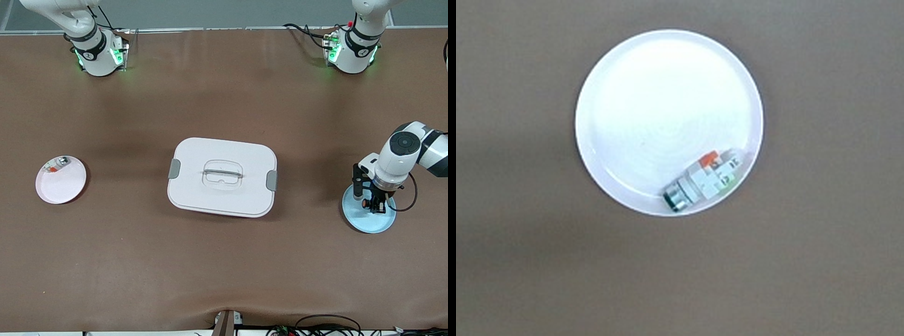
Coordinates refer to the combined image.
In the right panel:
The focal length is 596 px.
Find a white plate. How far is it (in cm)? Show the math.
Pixel: (649, 112)
Endpoints: (603, 57), (735, 189)
Size in pixels = sqrt((735 - 603)**2 + (189 - 57)**2) = 187 px
Actual size ~ 18.5 cm
Distance = focal length * actual size / size in pixels = 596 * 18.5 / 187 = 59.0 cm
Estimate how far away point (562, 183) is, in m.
0.613
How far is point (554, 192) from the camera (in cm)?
61.5
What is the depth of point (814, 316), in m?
0.632
